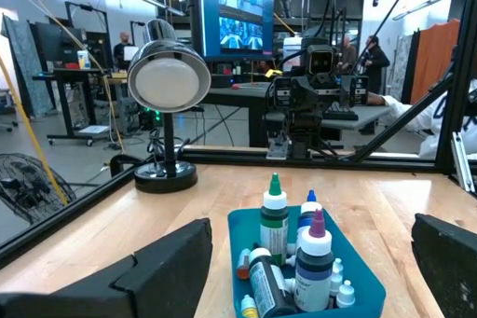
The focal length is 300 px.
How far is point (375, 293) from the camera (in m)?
0.26
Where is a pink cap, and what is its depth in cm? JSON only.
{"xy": [318, 228], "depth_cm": 25.9}
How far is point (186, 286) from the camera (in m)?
0.08
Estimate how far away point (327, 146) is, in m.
0.81
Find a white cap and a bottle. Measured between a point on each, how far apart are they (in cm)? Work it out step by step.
White cap: pixel (345, 301), depth ~ 27.6 cm
Bottle: pixel (274, 210), depth ~ 33.2 cm
Gap across the image ~ 10.2 cm
Depth gap = 33.2 - 27.6 = 5.6 cm
Straight-line distance = sqrt(gap across the image**2 + depth gap**2) = sqrt(10.2**2 + 5.6**2) = 11.6 cm
